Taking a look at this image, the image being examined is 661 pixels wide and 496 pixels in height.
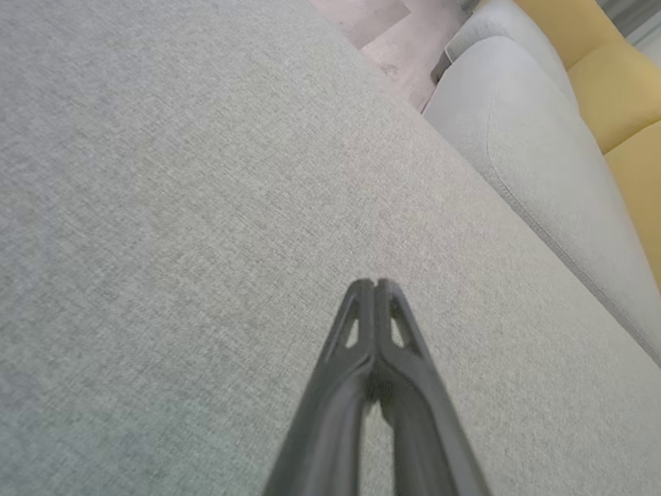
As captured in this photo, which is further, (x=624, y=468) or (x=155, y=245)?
(x=624, y=468)

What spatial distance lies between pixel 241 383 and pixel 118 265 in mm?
56

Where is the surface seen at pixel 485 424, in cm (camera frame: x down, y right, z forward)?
(8.8, 7.7, 20.1)

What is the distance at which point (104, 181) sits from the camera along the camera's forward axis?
15.8cm

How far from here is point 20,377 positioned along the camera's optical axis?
0.383ft

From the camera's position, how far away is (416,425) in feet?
0.21

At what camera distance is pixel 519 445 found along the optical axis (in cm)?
20.8

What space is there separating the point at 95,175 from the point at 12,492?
0.10m

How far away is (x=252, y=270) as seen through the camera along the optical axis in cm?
17.3

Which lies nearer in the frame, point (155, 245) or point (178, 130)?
point (155, 245)

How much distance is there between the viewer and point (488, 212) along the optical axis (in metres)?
0.35

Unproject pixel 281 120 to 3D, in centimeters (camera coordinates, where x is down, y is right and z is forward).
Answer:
(-6.9, -2.6, 23.8)

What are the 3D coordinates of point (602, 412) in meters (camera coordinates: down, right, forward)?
(0.115, 0.189, 0.273)

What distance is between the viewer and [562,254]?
0.59m

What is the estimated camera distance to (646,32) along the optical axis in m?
2.65

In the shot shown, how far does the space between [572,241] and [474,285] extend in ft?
1.41

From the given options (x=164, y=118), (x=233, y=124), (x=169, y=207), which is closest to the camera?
(x=169, y=207)

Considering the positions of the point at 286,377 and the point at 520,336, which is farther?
the point at 520,336

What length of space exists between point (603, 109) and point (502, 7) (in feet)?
2.14

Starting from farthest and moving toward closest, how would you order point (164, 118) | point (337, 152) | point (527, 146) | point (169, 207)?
point (527, 146)
point (337, 152)
point (164, 118)
point (169, 207)

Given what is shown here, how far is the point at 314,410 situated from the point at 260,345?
0.306ft

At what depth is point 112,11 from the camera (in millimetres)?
214

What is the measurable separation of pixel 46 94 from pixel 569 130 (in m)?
1.08
